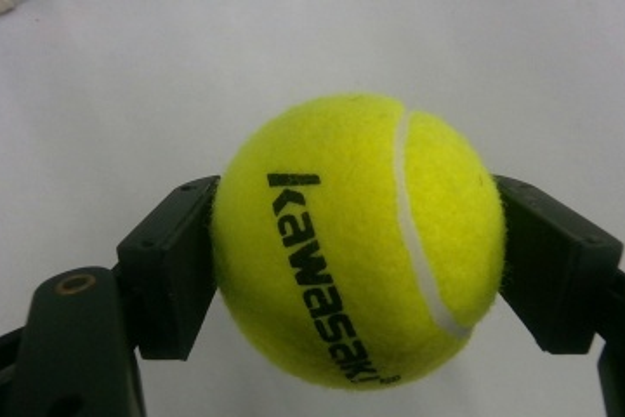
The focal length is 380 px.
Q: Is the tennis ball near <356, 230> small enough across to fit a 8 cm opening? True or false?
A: true
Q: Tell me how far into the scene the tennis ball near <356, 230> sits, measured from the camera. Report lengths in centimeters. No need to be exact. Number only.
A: 7
